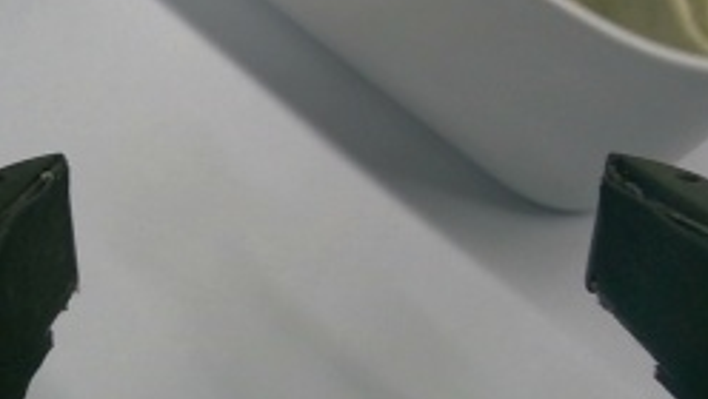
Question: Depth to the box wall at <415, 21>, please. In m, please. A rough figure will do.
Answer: Its depth is about 0.17 m.

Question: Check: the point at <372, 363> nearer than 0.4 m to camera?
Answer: Yes

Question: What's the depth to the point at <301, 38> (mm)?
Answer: It's 224 mm away.

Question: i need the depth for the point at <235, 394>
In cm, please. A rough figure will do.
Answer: The depth is 17 cm.

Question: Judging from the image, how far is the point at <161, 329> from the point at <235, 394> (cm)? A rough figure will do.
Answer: It's about 3 cm.

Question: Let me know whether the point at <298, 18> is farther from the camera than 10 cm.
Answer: Yes

